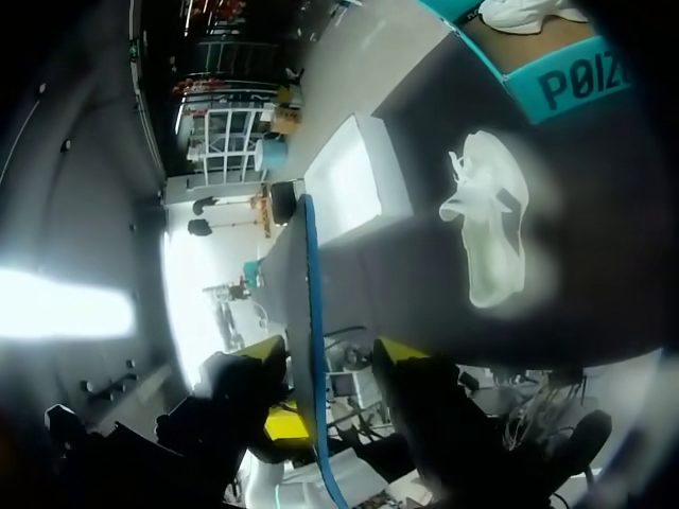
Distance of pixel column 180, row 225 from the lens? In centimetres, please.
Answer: 391.9 centimetres.
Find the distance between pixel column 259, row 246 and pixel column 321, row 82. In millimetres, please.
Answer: 3372 millimetres.
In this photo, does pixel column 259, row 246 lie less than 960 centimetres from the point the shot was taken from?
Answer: Yes.
